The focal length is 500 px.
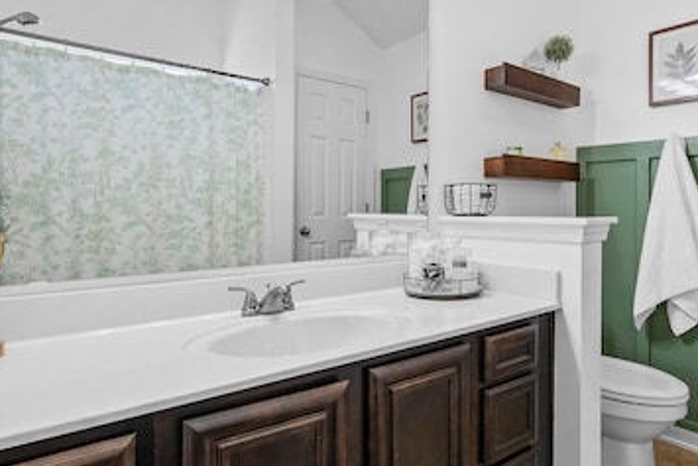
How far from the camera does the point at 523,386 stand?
1528 millimetres

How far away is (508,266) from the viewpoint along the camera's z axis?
1758 millimetres

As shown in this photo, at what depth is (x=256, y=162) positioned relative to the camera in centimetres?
169

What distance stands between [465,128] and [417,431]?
1.36 m

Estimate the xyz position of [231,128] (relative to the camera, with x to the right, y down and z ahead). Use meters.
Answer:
(-0.35, -0.33, 1.64)

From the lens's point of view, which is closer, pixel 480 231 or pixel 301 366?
pixel 301 366

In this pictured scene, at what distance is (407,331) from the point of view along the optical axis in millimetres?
1317

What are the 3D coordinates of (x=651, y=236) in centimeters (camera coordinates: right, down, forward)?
(146, 2, 217)

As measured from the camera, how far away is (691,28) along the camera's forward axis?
2.09 metres

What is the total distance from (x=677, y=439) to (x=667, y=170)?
4.34 ft

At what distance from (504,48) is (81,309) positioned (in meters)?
2.00

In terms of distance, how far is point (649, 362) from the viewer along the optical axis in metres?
2.32

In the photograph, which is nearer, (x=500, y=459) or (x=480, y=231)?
(x=500, y=459)

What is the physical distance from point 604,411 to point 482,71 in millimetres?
1559

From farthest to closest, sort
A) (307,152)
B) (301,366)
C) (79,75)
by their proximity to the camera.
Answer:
(307,152), (79,75), (301,366)

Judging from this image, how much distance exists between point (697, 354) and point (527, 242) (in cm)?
123

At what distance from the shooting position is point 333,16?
1.81 meters

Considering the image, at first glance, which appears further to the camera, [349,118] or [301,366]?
[349,118]

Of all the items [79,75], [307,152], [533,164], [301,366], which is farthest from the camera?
[533,164]

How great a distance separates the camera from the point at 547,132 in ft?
8.09

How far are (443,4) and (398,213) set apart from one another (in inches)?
37.0

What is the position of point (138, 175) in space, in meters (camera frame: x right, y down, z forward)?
(-0.57, -0.17, 1.52)

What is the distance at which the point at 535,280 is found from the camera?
65.3 inches
